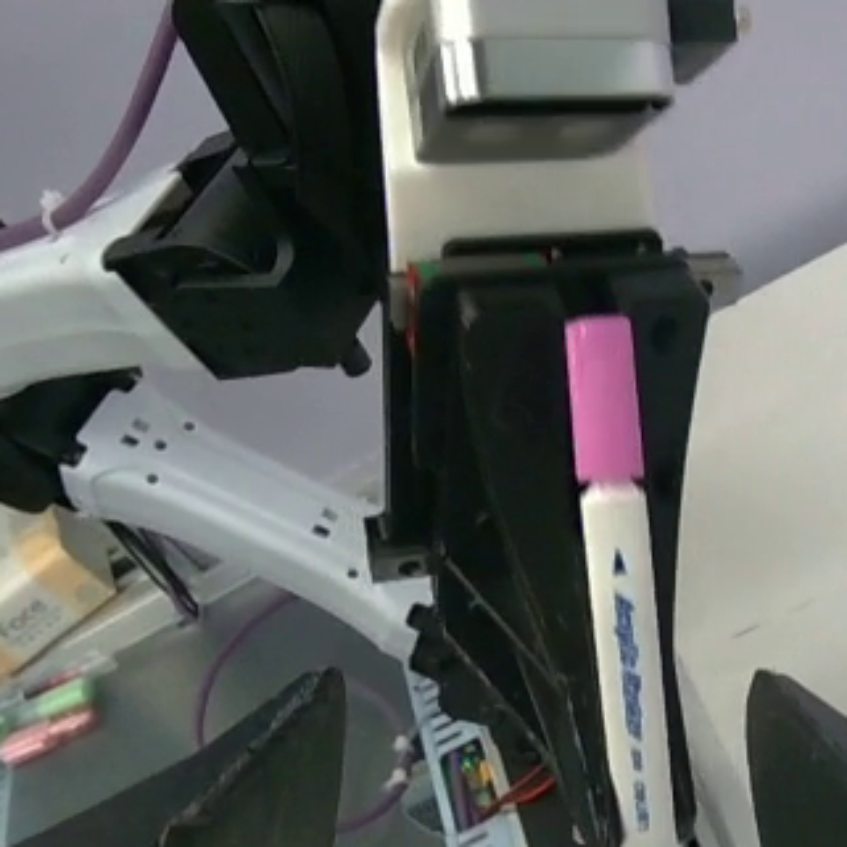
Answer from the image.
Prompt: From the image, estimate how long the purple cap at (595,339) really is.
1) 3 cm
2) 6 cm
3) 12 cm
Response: 1)

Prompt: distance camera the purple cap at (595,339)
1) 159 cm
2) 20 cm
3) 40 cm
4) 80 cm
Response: 2)

